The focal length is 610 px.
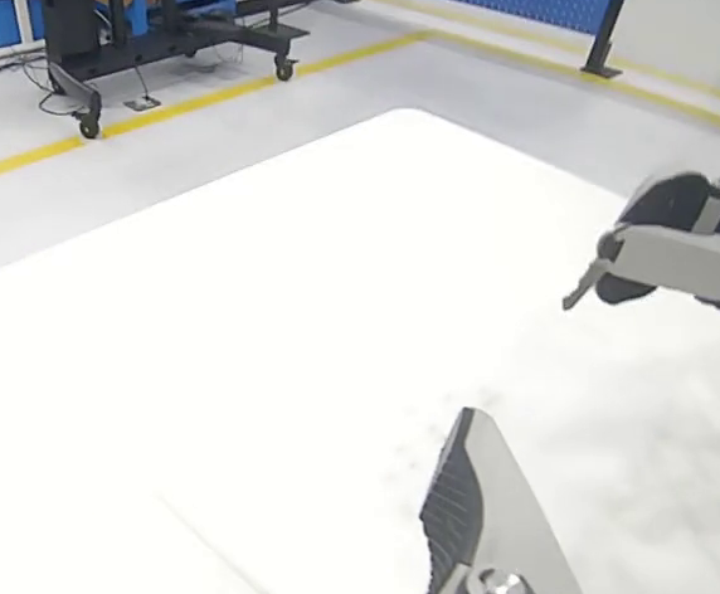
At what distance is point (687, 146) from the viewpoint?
110.33 inches

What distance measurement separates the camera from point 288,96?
2.667 m

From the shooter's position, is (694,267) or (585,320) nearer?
(694,267)

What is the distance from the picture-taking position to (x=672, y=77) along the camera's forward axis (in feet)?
10.560

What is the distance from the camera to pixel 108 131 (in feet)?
7.332

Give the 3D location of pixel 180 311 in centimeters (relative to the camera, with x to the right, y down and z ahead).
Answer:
(-12.8, 0.8, 43.3)

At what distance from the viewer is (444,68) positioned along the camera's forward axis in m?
3.116

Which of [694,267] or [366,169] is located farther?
[366,169]

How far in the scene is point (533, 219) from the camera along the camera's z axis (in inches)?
24.24

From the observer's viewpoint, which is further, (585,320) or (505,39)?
(505,39)

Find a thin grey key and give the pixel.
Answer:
(579, 292)

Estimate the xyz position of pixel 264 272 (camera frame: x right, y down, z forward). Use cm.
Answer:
(-7.3, -2.1, 48.9)

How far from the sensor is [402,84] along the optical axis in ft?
9.551

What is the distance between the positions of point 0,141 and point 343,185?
203.4 cm

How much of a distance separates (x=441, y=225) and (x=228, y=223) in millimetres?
185

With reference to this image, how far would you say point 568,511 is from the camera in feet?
1.207

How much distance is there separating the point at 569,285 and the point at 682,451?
159 mm

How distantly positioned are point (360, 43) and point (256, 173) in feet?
9.413
